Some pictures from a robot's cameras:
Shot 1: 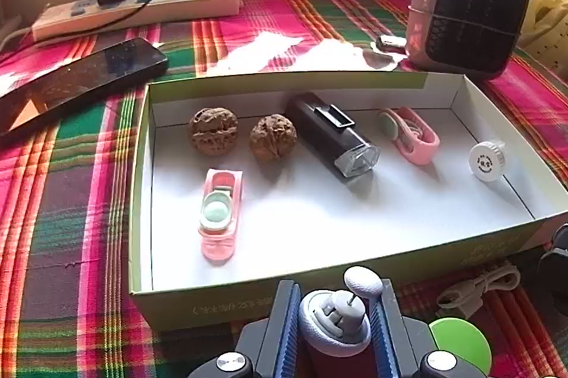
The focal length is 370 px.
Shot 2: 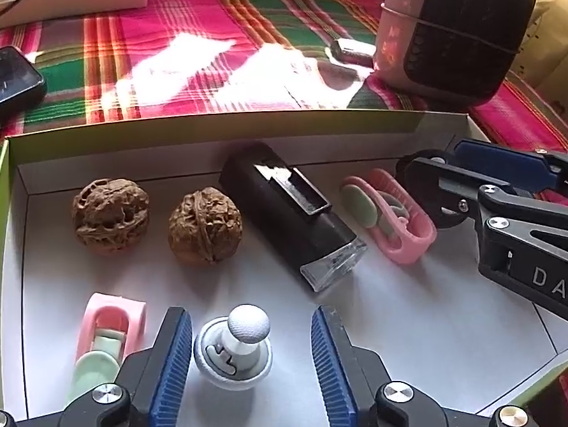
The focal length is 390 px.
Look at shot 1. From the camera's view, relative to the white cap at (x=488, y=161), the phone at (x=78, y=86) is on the left.
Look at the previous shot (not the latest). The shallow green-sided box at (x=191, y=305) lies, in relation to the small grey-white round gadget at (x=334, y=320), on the left side of it in the image.
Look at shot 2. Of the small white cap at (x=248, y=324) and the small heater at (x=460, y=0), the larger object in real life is the small heater.
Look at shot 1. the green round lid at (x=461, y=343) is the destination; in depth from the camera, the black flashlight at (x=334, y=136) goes closer
